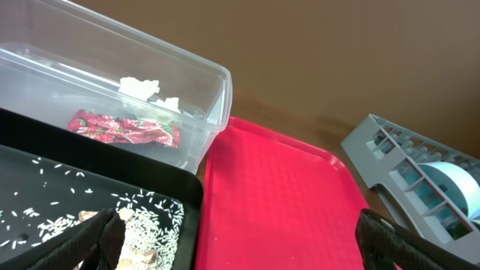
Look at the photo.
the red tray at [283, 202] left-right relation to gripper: right
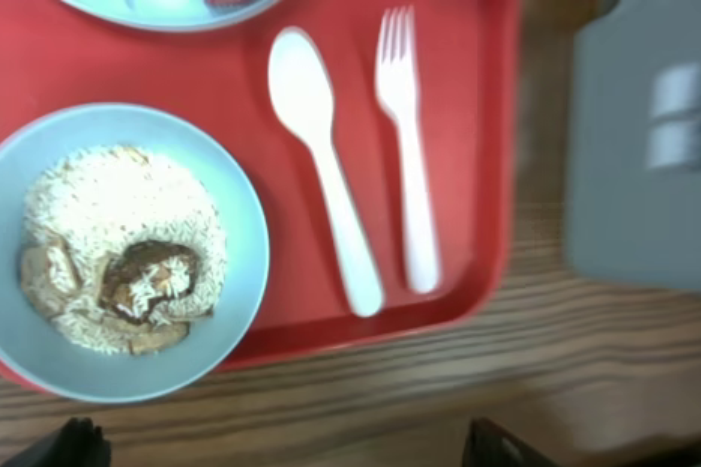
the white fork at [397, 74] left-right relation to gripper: right
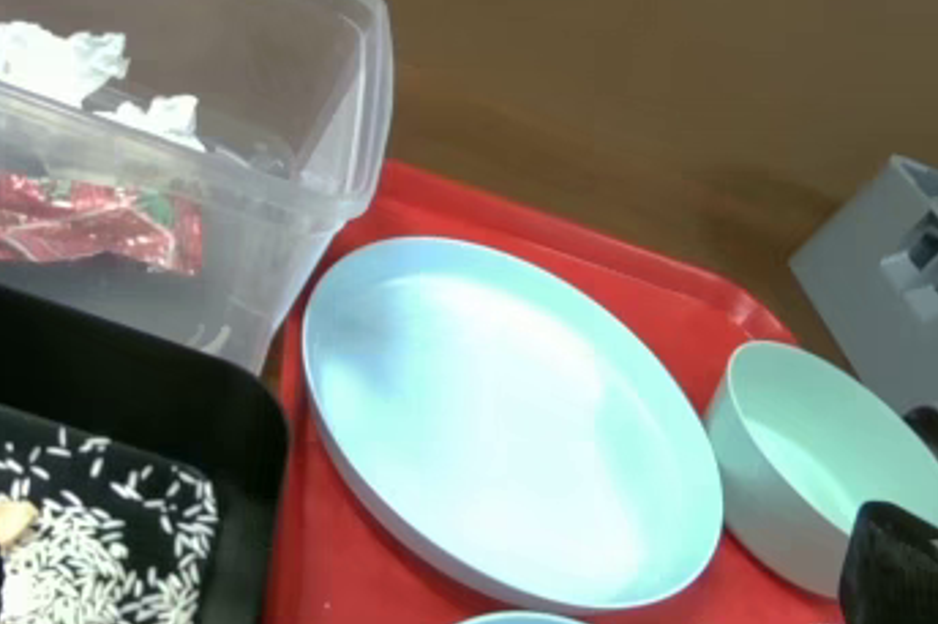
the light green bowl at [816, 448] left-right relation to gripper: right
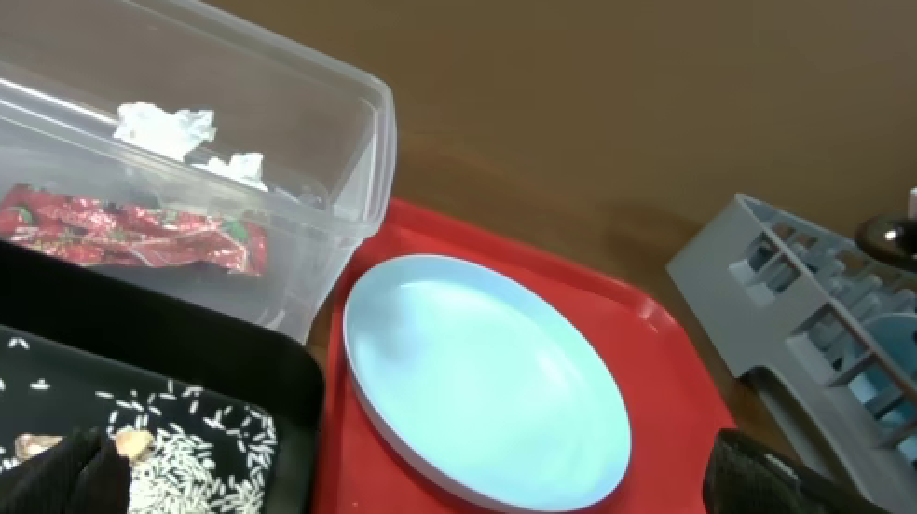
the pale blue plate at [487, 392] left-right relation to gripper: right
